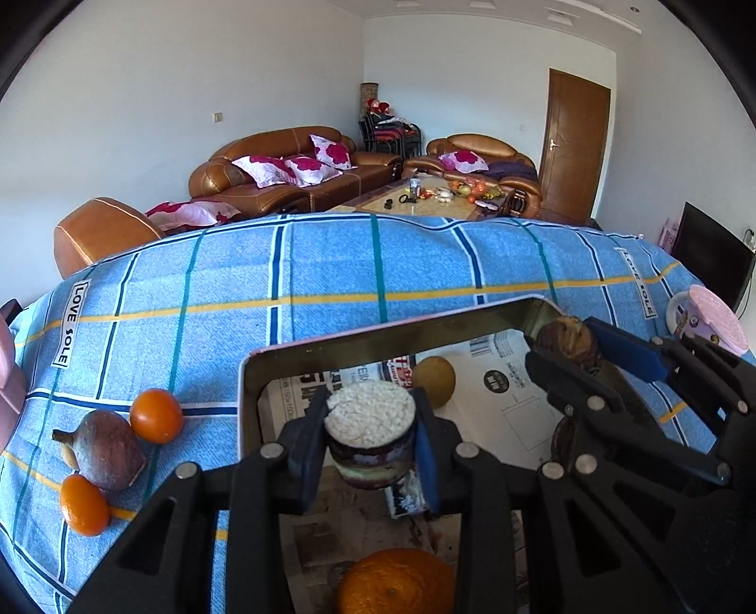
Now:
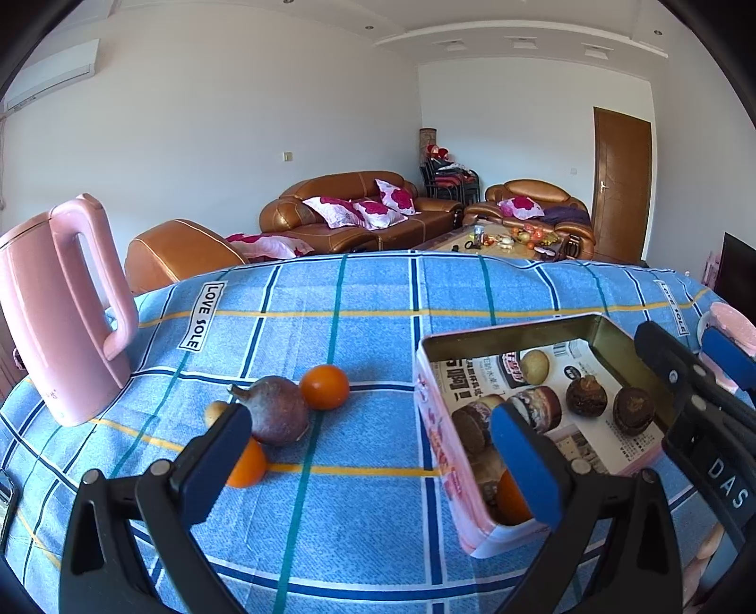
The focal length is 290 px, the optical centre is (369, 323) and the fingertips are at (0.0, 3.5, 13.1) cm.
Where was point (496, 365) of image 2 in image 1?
[378, 376]
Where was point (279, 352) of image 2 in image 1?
[128, 365]
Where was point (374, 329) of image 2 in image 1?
[223, 328]
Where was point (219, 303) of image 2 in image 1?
[82, 308]
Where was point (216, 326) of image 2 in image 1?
[79, 336]
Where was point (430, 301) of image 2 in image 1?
[294, 284]
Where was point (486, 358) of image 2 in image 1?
[362, 368]
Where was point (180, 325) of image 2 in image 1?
[55, 336]
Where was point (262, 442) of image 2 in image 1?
[98, 488]
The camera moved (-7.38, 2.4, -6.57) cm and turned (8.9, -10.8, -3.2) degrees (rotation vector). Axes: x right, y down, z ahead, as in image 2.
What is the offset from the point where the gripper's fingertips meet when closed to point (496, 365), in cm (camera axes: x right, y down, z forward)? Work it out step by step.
In image 1: (378, 376)
Lens distortion: too large to triangulate
Estimated depth ≈ 22.8 cm
Right of the camera ≈ 10.8 cm
Down from the camera ≈ 3.6 cm
From the fingertips = (right, down, depth) − fingertips = (10.8, 3.6, 22.8) − (0.0, 3.5, 13.1) = (10.8, 0.1, 9.7) cm
If I closed now, would that point be between the fingertips? no
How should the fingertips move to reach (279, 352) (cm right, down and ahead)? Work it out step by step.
In image 1: (128, 365)
Lens distortion: too large to triangulate
Estimated depth ≈ 25.8 cm
Right of the camera ≈ -8.3 cm
Down from the camera ≈ 2.7 cm
From the fingertips = (right, down, depth) − fingertips = (-8.3, 2.7, 25.8) − (0.0, 3.5, 13.1) = (-8.3, -0.8, 12.7) cm
If I closed now, would that point be between the fingertips? no
